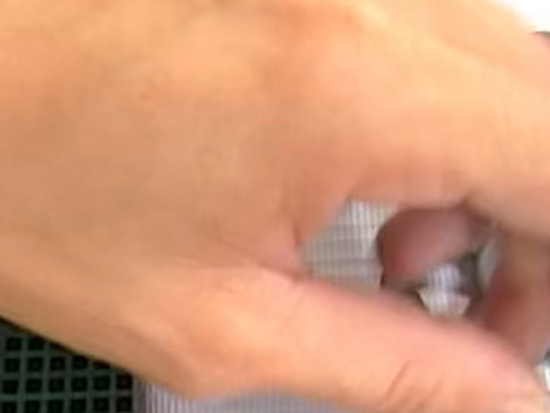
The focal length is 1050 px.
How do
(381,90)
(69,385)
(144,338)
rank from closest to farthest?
(381,90), (144,338), (69,385)

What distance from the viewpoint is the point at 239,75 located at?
12.3 cm

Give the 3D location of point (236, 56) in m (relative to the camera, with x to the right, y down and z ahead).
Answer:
(-0.004, -0.018, 0.124)

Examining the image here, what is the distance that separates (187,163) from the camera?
0.125m

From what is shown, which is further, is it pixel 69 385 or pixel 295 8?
pixel 69 385

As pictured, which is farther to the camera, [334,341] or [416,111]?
[334,341]

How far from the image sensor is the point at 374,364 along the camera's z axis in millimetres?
147

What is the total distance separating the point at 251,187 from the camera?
0.413ft

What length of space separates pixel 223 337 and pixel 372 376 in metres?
0.023

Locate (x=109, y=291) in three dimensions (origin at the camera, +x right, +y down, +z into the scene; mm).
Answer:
(-21, 11, 137)

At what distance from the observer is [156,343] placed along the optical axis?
0.141 m

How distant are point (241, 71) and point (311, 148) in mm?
12

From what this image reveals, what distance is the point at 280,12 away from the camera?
124 mm

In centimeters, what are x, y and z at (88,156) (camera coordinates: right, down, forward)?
(-2.2, -0.6, 12.6)

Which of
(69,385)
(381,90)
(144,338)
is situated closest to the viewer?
(381,90)

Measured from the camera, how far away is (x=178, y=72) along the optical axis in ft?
0.408

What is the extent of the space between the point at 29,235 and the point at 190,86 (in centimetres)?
2.9

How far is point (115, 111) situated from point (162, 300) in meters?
0.026

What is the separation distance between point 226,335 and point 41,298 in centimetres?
2.4

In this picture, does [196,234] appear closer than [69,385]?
Yes

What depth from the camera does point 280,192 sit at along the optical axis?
0.127 m

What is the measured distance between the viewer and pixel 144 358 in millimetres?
143
